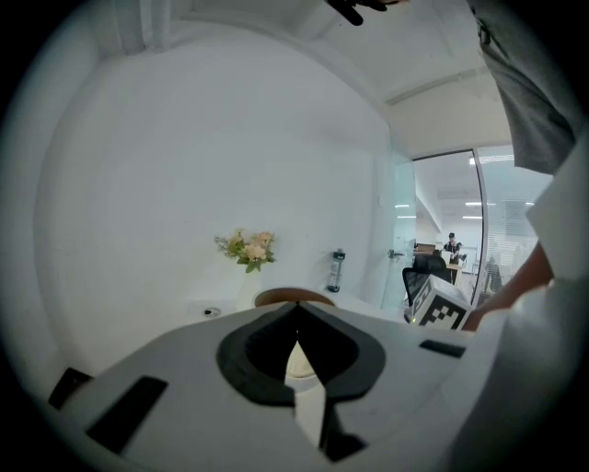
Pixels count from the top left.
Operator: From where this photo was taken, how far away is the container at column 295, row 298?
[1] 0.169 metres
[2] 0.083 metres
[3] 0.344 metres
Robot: [3] 0.344 metres
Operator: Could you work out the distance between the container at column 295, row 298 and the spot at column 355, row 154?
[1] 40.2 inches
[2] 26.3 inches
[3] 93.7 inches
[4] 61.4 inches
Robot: [1] 40.2 inches
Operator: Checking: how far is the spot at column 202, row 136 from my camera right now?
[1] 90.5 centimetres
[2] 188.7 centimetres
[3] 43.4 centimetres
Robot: [3] 43.4 centimetres
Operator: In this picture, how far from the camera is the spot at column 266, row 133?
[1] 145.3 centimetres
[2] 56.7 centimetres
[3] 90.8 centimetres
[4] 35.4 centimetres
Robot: [2] 56.7 centimetres
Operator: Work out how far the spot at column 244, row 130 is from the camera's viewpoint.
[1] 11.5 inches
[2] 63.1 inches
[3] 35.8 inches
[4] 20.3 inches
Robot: [4] 20.3 inches
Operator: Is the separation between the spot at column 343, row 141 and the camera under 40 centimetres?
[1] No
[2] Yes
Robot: [1] No
